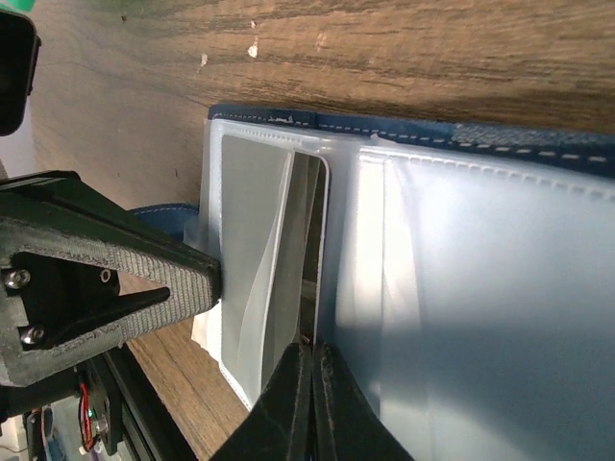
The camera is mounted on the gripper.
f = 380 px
hey which is further back, the spot at <132, 173> or the spot at <109, 249>
Answer: spot at <132, 173>
Estimate the camera's range to the spot at <233, 289>. (in mm) Number only.
Answer: 128
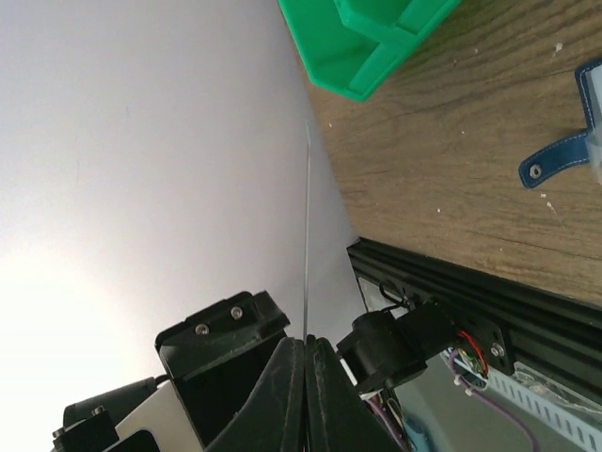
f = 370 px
hey which is further back, the spot at <23, 320> or the spot at <469, 236>
Answer: spot at <23, 320>
Estimate the camera's range to the spot at <73, 308>. (in mm) Number only.
Answer: 629
